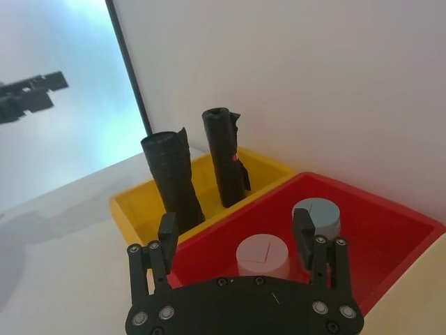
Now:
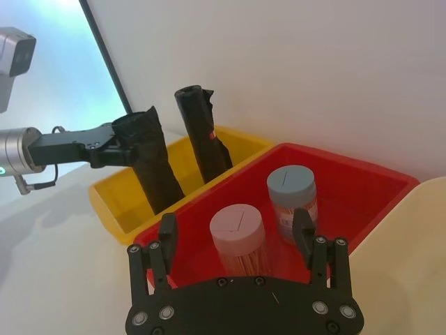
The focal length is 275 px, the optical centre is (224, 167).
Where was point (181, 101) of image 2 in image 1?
[208, 122]
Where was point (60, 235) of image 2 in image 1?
[76, 243]
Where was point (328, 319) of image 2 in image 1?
on the gripper
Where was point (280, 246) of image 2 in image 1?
[299, 277]
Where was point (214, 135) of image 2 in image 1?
[236, 158]
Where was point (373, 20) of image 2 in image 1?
[409, 67]
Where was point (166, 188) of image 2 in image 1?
[188, 207]
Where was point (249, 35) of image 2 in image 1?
[280, 64]
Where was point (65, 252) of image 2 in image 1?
[81, 262]
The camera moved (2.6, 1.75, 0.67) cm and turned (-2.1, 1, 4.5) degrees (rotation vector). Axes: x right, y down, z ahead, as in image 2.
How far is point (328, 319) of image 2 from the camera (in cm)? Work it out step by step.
Same point in image 1: it moves with the camera, so can't triangulate
Estimated depth ≈ 9.9 cm
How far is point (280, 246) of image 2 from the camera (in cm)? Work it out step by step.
Same point in image 1: (299, 277)
Lens distortion: small
Corrected for the turn = (299, 277) rotated by (2.1, -1, -4.5) degrees = (301, 259)
Disparity in x = 301 - 280 = 21 px
Pixels from centre = 301 - 224 = 77 px
Depth = (focal length * move right - pixels from centre * move ahead) / disparity = (275 * 2.6 - 77 * 0.67) / 21 = (715 - 51.59) / 21 = 663.41 / 21 = 31.6 cm
